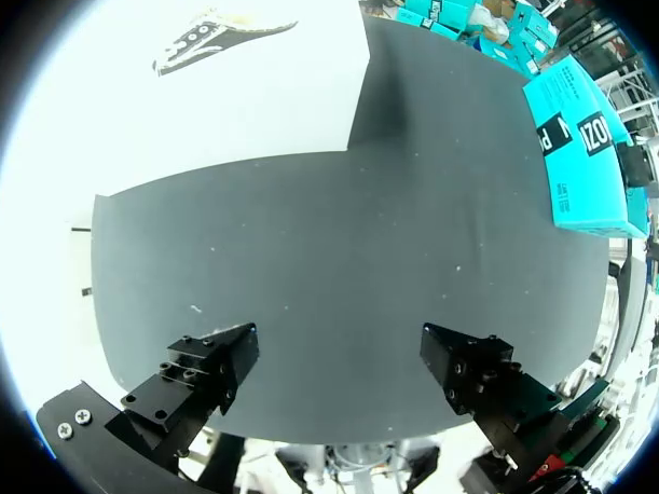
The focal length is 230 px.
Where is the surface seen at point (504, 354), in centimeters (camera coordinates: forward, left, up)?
(5.8, -6.3, -3.9)

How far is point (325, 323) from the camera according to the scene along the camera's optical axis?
0.758 feet

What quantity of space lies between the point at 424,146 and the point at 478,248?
0.142 metres

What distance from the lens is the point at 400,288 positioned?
0.770 feet

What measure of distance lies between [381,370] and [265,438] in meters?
0.197

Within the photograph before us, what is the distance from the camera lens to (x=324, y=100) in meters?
0.141

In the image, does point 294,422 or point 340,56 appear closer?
point 340,56

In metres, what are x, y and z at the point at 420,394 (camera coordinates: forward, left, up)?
(0.238, -0.118, -0.195)

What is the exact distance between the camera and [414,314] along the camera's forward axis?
23.6cm

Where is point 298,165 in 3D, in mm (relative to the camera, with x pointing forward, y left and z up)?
(227, 33, 85)

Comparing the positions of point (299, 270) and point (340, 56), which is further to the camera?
point (299, 270)

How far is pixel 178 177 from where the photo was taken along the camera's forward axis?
22.0cm

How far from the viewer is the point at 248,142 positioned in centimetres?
19.0

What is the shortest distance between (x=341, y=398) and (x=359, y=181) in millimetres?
253

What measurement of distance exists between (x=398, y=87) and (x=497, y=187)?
188 mm

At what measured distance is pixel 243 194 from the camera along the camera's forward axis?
22.5cm

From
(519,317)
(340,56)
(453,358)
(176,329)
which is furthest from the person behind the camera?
(519,317)

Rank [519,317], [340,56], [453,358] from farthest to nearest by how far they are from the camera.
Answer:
[519,317]
[340,56]
[453,358]

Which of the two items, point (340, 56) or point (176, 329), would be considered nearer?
point (340, 56)

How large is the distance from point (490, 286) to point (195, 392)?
316mm

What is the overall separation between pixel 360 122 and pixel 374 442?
0.428 meters

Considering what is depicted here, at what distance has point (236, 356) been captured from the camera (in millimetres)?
81

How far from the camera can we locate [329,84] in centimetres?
12.4
